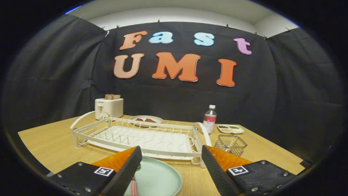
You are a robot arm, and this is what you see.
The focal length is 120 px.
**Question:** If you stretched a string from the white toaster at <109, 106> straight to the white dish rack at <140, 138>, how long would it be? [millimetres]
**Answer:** 330 millimetres

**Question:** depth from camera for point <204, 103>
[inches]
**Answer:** 33.2 inches

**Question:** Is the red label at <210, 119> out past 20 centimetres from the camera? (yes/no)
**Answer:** yes

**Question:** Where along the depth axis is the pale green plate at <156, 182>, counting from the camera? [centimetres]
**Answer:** 19.3 centimetres

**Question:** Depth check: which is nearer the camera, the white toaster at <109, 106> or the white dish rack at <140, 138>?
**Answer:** the white dish rack

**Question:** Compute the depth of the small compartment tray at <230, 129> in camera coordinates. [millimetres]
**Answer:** 634 millimetres

